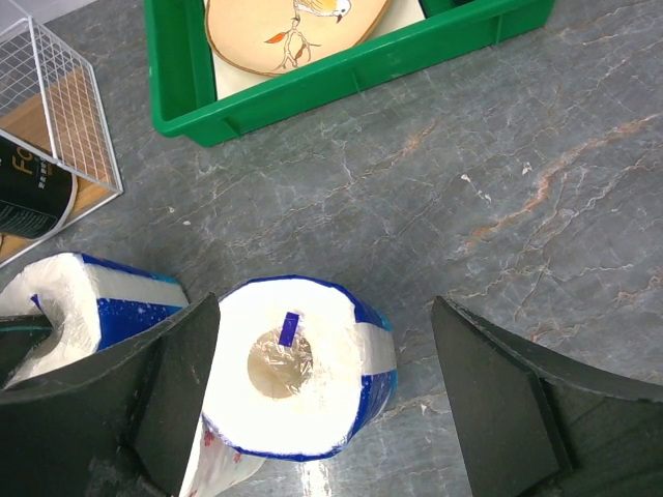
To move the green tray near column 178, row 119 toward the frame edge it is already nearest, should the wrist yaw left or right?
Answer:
Right
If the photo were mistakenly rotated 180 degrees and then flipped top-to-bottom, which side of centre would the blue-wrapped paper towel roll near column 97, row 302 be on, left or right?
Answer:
Right
